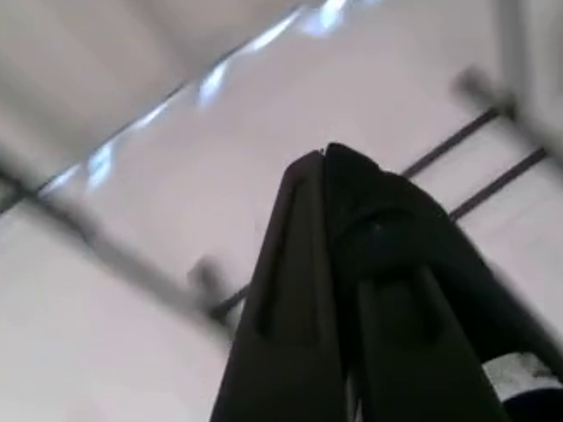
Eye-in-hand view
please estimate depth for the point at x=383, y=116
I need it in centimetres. ~130 centimetres
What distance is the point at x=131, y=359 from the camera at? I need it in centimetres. ~123 centimetres
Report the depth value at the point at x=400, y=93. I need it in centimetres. ~132 centimetres
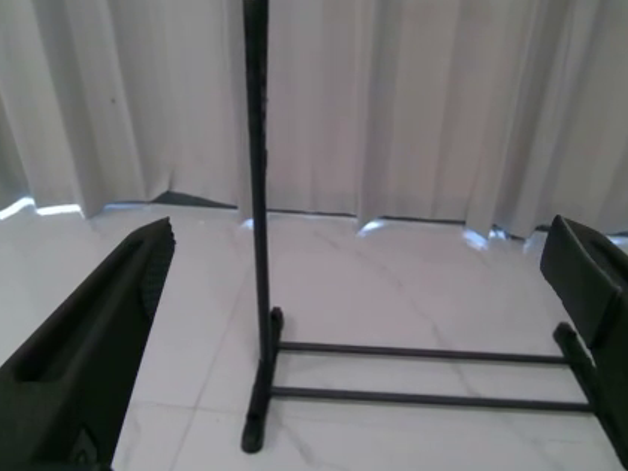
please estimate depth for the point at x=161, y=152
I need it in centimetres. ~169 centimetres
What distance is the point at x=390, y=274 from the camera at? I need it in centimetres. ~142 centimetres
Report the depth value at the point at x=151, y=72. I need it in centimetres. ~154 centimetres
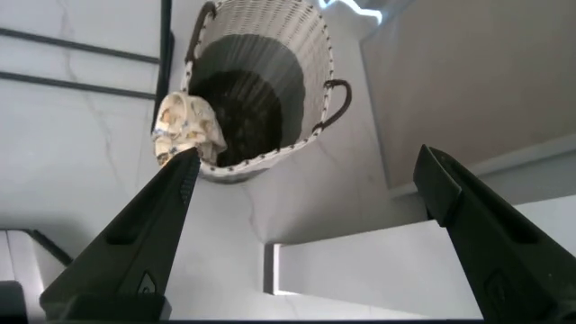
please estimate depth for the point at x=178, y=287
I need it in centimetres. ~84 centimetres
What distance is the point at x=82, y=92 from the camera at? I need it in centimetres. ~89 centimetres
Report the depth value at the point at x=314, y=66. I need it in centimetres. ~80 centimetres
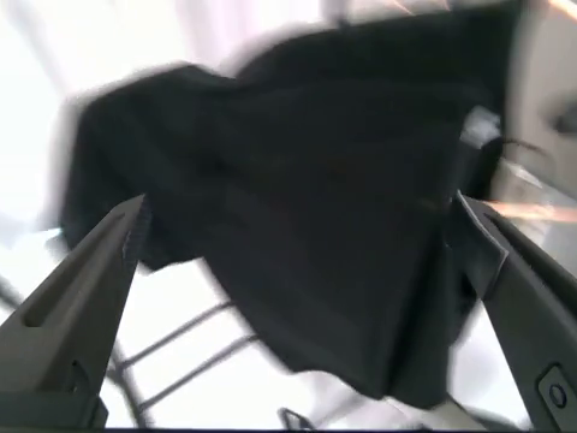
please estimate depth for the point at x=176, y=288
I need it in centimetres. ~129 centimetres
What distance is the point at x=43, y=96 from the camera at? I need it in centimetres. ~115 centimetres
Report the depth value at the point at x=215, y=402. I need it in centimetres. ~107 centimetres
